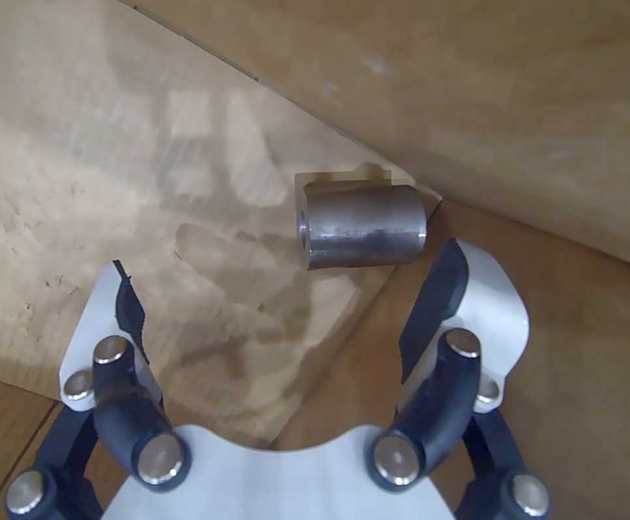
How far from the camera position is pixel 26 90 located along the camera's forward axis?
0.393 feet

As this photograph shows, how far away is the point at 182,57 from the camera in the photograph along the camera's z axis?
0.419ft

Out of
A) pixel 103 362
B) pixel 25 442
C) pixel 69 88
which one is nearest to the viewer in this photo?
pixel 103 362

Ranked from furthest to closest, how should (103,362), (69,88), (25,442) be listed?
(25,442), (69,88), (103,362)

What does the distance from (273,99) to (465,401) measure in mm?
137

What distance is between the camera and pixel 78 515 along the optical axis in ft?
0.207

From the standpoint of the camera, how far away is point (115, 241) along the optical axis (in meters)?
0.155

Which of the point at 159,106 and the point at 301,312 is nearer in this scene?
the point at 159,106

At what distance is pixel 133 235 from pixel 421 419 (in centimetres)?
15.1

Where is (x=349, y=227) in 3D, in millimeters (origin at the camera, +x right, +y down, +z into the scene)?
(14, -12, 134)

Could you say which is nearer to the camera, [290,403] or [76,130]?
[76,130]

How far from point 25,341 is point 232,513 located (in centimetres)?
18.5

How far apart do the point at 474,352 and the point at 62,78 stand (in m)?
0.186

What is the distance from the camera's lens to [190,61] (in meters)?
0.129

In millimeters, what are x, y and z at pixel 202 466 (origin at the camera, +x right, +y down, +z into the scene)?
(-21, 39, 61)

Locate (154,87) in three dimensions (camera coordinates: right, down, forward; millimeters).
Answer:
(-74, -77, 130)

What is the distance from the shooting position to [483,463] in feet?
0.259

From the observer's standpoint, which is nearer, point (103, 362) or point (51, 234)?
point (103, 362)

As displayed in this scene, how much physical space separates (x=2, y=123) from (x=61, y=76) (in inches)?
1.42

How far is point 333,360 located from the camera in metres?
0.199

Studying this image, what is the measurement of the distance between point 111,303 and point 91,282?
87 mm

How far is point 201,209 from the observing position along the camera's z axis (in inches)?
6.20

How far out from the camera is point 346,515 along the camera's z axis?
57mm
